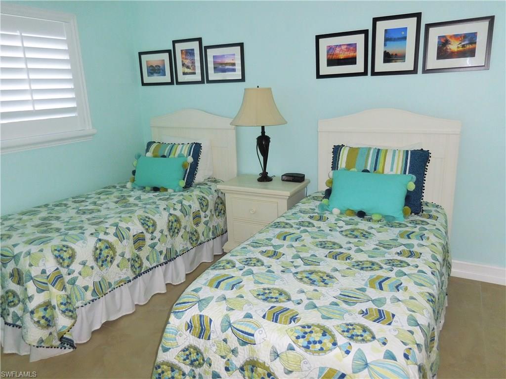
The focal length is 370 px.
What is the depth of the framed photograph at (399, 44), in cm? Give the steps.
Edge pixels: (396, 14), (396, 75)
True span ≈ 43.3 cm
Span in pixels = 75 - 14 = 61 px
Depth = focal length * true span / span in pixels = 370 * 43.3 / 61 = 262.6 cm
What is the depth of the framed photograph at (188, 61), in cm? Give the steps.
Edge pixels: (186, 38), (190, 84)
True span ≈ 42.9 cm
Span in pixels = sqrt((190 - 186)^2 + (84 - 38)^2) = 46 px
Depth = focal length * true span / span in pixels = 370 * 42.9 / 46 = 345.1 cm
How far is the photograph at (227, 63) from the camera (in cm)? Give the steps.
Edge pixels: (204, 62), (244, 62)
True span ≈ 35.5 cm
Span in pixels = 244 - 204 = 40 px
Depth = focal length * true span / span in pixels = 370 * 35.5 / 40 = 328.4 cm
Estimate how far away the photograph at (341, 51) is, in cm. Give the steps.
Edge pixels: (315, 53), (368, 53)
True span ≈ 40.7 cm
Span in pixels = 368 - 315 = 53 px
Depth = focal length * true span / span in pixels = 370 * 40.7 / 53 = 284.1 cm
